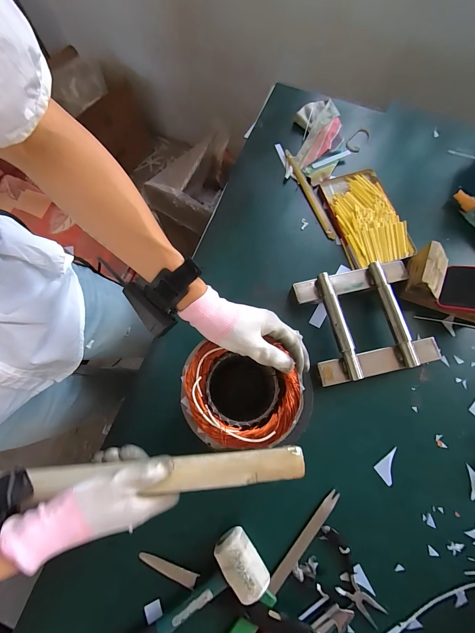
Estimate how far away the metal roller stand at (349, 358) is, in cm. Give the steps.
Opposite edges: (318, 371), (434, 337)
Real size across the line of sight ≈ 20.1 cm
Apparent size = √((434 − 318)² + (371 − 337)²) = 121 px
Focal length ≈ 280 px
Depth = focal length × real size ÷ apparent size = 280 × 20.1 ÷ 121 = 46.5 cm
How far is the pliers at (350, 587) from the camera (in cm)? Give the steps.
Opposite edges: (319, 530), (377, 629)
Real size across the line of sight ≈ 15.4 cm
Apparent size = √((377 − 319)² + (629 − 530)²) = 115 px
Depth = focal length × real size ÷ apparent size = 280 × 15.4 ÷ 115 = 37.5 cm
